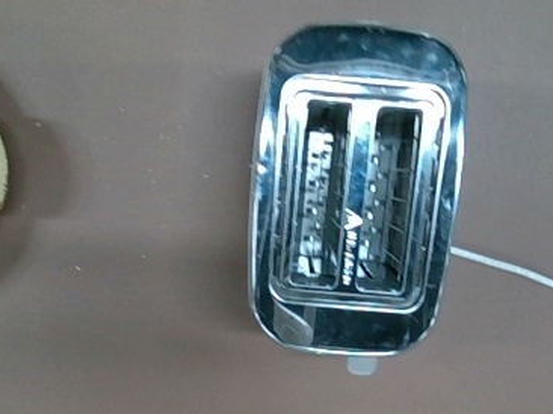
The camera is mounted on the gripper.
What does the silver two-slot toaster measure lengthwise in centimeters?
Looks like 24.5cm.
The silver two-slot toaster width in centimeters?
Close to 15.4cm.
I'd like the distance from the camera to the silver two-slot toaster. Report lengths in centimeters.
Somewhere near 42.5cm.
